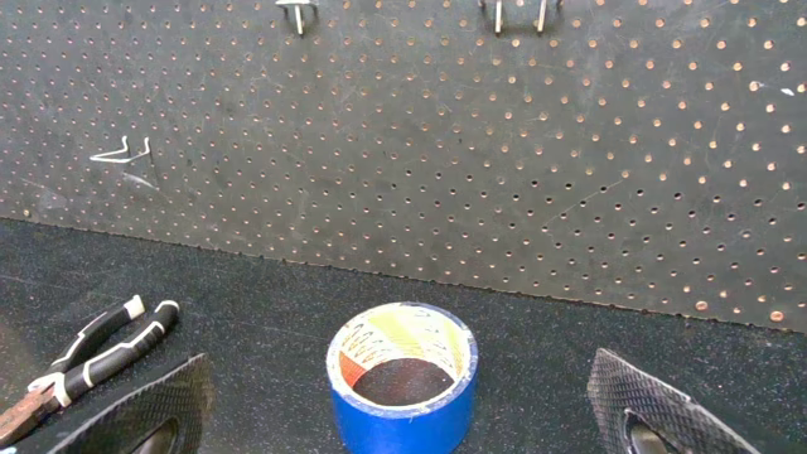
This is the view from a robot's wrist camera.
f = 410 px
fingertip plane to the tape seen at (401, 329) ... 145 mm
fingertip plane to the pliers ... 129 mm
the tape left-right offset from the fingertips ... 3 mm left
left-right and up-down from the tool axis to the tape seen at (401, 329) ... 3 mm left, 121 mm down
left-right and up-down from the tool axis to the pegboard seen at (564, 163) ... 118 mm right, 29 mm down
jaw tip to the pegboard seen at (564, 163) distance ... 258 mm
